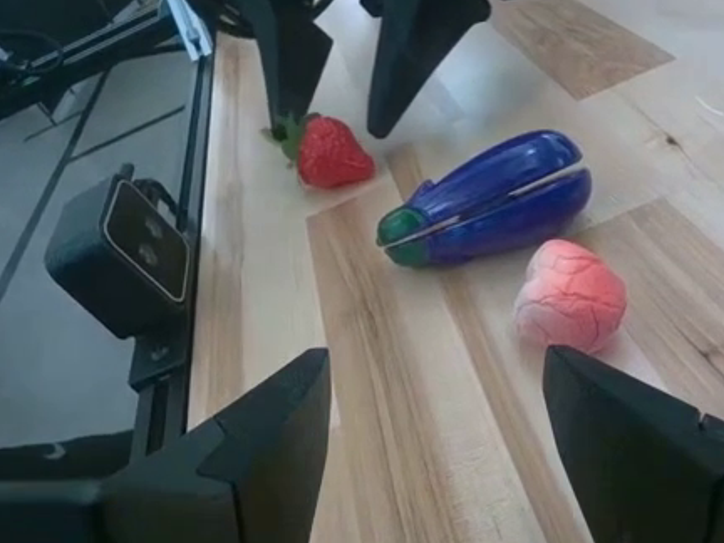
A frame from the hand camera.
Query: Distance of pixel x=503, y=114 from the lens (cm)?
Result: Around 24.6 centimeters.
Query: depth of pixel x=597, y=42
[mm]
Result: Around 259 millimeters.
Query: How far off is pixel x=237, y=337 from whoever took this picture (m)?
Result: Around 0.209 meters.
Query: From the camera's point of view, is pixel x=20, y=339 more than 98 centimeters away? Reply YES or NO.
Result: YES.
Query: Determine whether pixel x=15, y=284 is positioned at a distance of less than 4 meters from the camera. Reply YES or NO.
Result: YES.
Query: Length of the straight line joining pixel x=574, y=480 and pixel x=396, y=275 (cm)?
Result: Around 11.7 centimeters.
